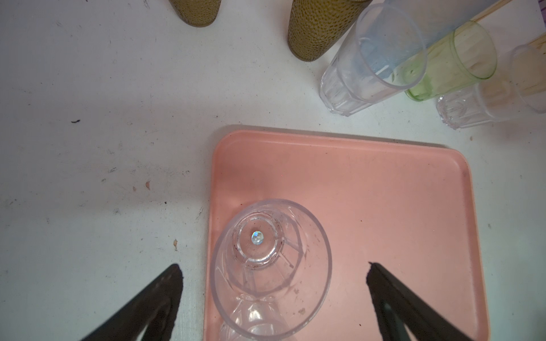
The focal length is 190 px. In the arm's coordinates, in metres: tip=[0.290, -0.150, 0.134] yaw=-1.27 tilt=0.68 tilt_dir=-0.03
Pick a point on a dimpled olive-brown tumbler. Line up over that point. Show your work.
Dimpled olive-brown tumbler: at (321, 19)
Spot straight below the gripper: (244, 237)
Offset right in the picture ≈ 0.062 m
Offset up in the picture ≈ 0.202 m
Picture right, in the arm's axes = (cos(yaw), sin(yaw)) = (cos(-1.27), sin(-1.27)) = (0.296, -0.955)
Picture up, in the arm's axes = (-sin(yaw), cos(yaw)) = (0.955, 0.296)
Move = offset right × picture right + offset up × picture up = 0.062 × (0.296, -0.955) + 0.202 × (0.955, 0.296) = (0.211, 0.001) m
New position = tip + move = (0.290, -0.150) + (0.211, 0.001) = (0.501, -0.149) m
Length of the move = √(0.211² + 0.001²) = 0.211 m
Lined up to begin with (within 0.02 m)? 0.211 ≥ 0.02, so no
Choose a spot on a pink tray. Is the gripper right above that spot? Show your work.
Pink tray: at (387, 195)
Spot straight below the gripper: (244, 237)
Offset right in the picture ≈ 0.194 m
Offset up in the picture ≈ 0.044 m
Picture right, in the arm's axes = (cos(yaw), sin(yaw)) = (cos(-1.27), sin(-1.27)) = (0.296, -0.955)
Picture up, in the arm's axes = (-sin(yaw), cos(yaw)) = (0.955, 0.296)
Move = offset right × picture right + offset up × picture up = 0.194 × (0.296, -0.955) + 0.044 × (0.955, 0.296) = (0.099, -0.172) m
New position = tip + move = (0.290, -0.150) + (0.099, -0.172) = (0.389, -0.322) m
Length of the move = √(0.099² + (-0.172)²) = 0.198 m
Lined up (within 0.02 m)? 0.198 ≥ 0.02, so no
